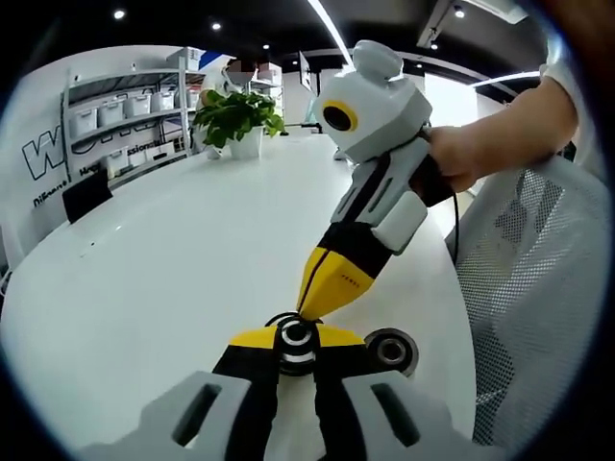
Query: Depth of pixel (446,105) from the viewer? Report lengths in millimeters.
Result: 3689 mm.
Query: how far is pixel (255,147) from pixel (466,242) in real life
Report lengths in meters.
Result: 0.745 m.
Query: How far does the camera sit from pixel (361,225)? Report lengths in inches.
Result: 4.3 in.
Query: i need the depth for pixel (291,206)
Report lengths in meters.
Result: 0.334 m.
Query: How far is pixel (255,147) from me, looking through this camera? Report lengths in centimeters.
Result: 72.6 cm.
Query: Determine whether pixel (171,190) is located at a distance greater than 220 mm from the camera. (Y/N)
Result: Y.
